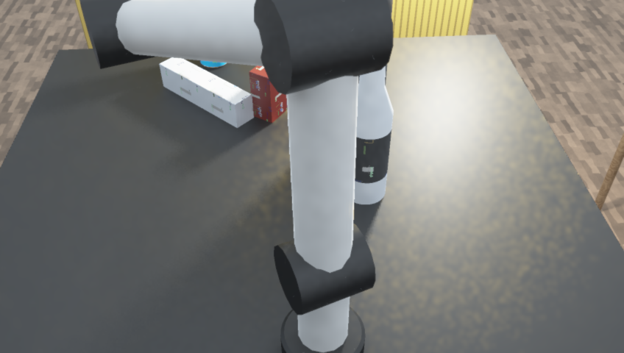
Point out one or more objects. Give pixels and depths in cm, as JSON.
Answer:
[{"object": "box", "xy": [207, 91], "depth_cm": 98.2}, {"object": "bottle", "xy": [372, 138], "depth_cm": 76.9}]

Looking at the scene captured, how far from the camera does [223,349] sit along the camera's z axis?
0.67 metres

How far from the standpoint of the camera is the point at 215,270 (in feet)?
2.49

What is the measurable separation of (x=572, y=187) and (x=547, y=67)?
2.06 metres

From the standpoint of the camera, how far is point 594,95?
256.7 cm

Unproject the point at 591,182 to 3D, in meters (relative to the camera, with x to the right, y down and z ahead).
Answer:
(0.993, 0.022, 2.157)

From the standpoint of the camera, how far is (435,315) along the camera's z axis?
70.7 cm

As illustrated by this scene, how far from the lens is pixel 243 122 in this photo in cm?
98.4

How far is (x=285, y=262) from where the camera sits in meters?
0.56

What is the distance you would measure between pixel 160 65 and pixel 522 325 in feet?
2.32

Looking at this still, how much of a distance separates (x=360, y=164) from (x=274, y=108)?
0.24m

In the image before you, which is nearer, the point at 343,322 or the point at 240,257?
the point at 343,322

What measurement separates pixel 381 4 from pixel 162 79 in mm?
727

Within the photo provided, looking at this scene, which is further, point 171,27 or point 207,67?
point 207,67

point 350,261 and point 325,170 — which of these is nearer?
point 325,170

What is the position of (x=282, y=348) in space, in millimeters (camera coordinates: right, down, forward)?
(-32, 185, 652)

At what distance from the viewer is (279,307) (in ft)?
2.35

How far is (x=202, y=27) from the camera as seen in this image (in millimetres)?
478
